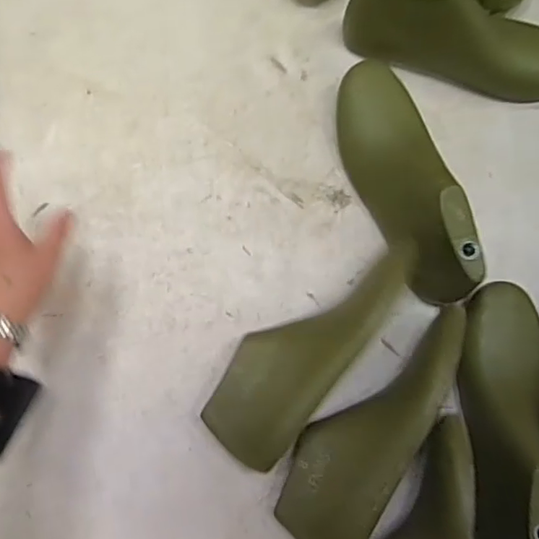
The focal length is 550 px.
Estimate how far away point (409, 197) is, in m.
0.482
